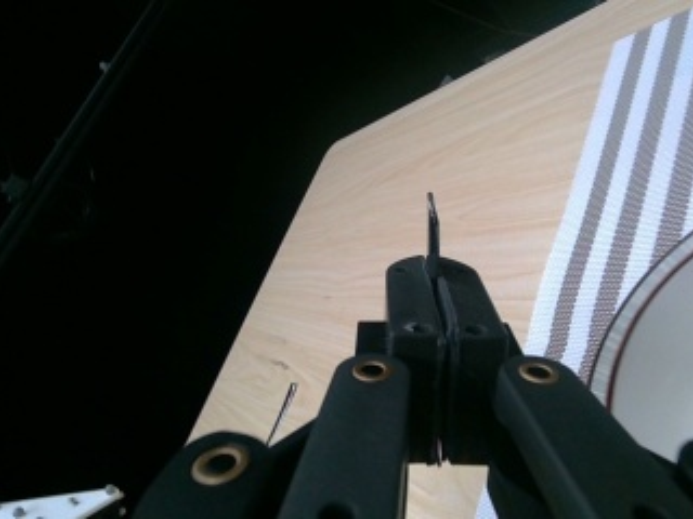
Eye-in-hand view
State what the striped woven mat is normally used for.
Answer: It is normally used to protect a table and set dishes on during a meal.
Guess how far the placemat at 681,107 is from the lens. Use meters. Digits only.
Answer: 0.243
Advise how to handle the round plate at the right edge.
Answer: Grip the rim gently and keep it level.
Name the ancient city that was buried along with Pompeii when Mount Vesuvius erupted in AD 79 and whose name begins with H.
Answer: The city was Herculaneum.
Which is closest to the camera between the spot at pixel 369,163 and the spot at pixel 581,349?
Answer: spot at pixel 581,349
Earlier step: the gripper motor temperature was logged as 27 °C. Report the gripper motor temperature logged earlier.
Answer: The gripper motor temperature was logged as 27 °C.
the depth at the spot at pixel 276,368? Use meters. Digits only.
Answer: 0.518
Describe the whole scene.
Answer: A black two-fingered gripper holds a thin metallic item above a light wooden table. A striped woven mat with a round, dark-banded white dish lies on the right, and another thin metallic piece is visible at the lower left. The area beyond the table is very dark.
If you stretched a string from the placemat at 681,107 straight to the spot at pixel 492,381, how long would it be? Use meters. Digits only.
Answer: 0.251
